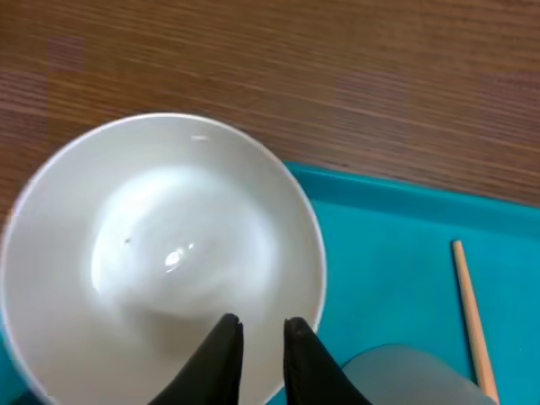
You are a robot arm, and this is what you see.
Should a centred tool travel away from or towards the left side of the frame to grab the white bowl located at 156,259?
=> Towards
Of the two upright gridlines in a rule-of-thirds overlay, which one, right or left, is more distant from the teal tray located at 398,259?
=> Left
